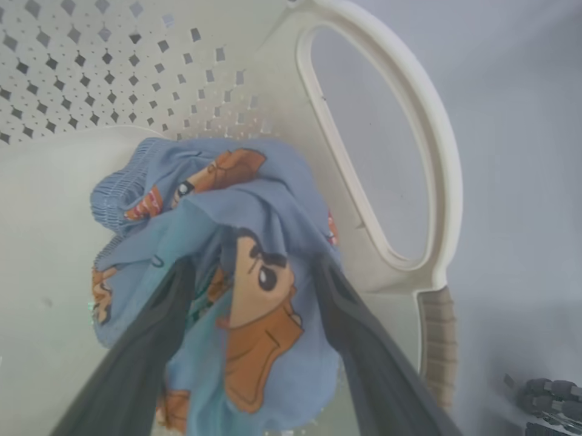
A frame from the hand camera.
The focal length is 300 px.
Which is farther away in this picture, the spot at pixel (x=498, y=106) or the spot at pixel (x=427, y=415)?

the spot at pixel (x=498, y=106)

Estimate how far from the lens the spot at pixel (x=291, y=231) is.

about 10.0 centimetres

Of the spot at pixel (x=500, y=110) and the spot at pixel (x=37, y=95), which lies nearer to the camera?

the spot at pixel (x=37, y=95)

Checking: how far is the spot at pixel (x=231, y=171) from my camera right now?

about 10.8 centimetres

Along the viewing direction, how far away is the spot at pixel (x=431, y=277)?

about 11.4 centimetres

distance the spot at pixel (x=37, y=95) and the spot at pixel (x=500, y=110)

about 56.5 centimetres

